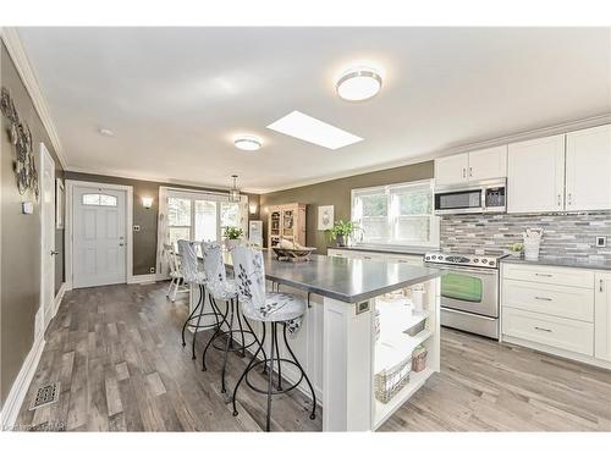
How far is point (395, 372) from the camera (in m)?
1.642
